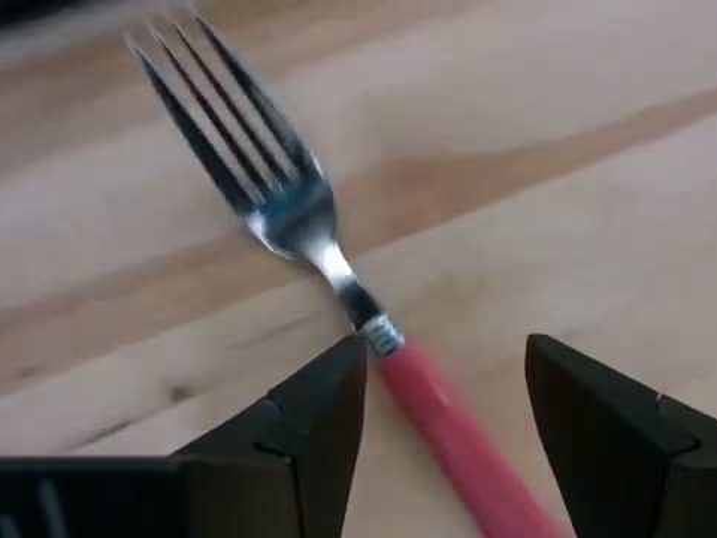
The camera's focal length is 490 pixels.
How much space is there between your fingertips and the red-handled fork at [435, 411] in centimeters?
3.3 centimeters.
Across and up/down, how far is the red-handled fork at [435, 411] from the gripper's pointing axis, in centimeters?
0.2 centimeters to the left and 2.8 centimeters down.
